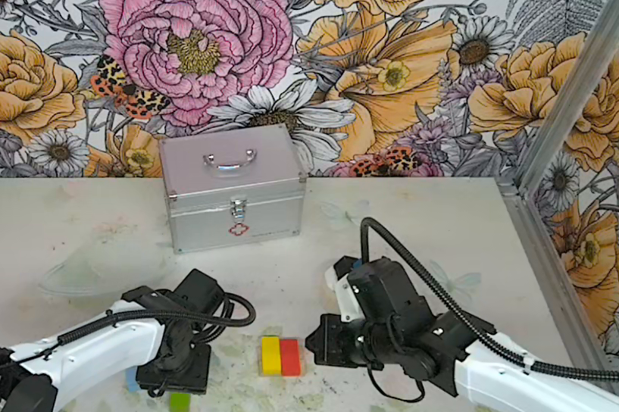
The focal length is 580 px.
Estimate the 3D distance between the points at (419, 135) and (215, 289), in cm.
65.4
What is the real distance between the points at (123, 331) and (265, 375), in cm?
40.6
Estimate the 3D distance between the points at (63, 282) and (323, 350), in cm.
55.6
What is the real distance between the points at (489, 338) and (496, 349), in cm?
3.3
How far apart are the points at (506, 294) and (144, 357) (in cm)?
73.7
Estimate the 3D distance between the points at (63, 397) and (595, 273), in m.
0.998
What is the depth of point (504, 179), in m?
1.284
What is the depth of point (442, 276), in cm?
108.8
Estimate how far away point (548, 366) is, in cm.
53.5
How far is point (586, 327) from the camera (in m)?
1.073
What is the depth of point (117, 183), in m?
1.267
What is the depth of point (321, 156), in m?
1.226
